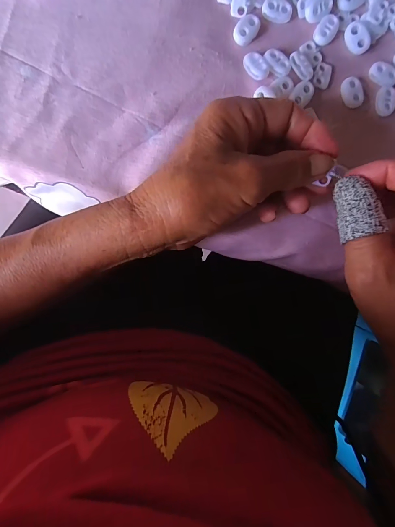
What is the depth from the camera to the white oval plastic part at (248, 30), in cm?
21.9
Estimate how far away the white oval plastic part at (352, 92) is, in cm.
22.9
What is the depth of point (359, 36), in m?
0.223
